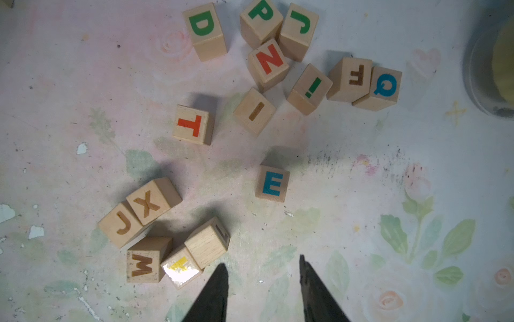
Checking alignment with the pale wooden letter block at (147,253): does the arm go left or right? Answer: Confirmed: left.
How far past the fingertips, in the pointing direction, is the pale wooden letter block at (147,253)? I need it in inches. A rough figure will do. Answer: About 2 inches, forward only.
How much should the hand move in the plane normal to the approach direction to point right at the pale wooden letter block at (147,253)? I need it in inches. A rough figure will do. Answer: Shift 4 inches to the left and 2 inches down.
